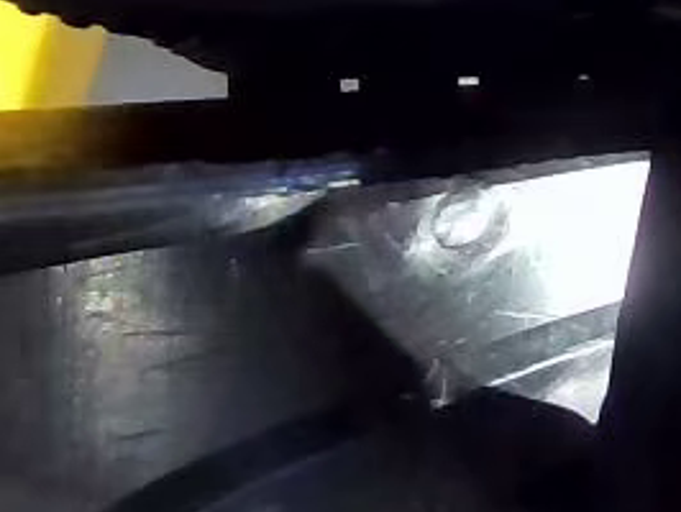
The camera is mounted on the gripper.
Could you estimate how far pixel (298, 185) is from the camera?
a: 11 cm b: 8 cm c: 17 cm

b

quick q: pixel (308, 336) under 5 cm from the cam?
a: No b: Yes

a

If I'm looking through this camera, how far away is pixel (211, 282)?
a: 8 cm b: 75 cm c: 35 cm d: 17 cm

a

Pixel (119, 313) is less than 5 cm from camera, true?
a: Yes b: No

b

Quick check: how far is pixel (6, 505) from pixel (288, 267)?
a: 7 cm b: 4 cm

b

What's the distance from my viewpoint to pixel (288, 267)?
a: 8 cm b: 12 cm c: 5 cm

a

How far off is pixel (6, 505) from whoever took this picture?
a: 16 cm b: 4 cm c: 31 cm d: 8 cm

d

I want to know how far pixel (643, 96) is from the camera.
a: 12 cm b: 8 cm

b

